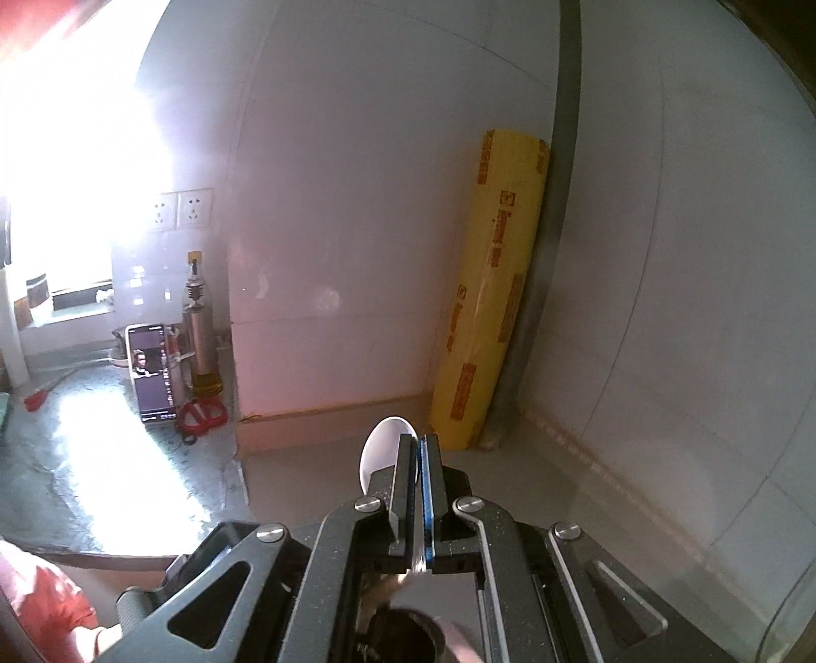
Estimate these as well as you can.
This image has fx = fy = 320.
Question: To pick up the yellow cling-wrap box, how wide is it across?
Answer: 8.6 centimetres, roughly.

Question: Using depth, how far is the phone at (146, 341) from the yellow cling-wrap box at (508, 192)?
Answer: About 58.9 centimetres, straight-line.

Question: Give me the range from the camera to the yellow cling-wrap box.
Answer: 34.1 centimetres or so.

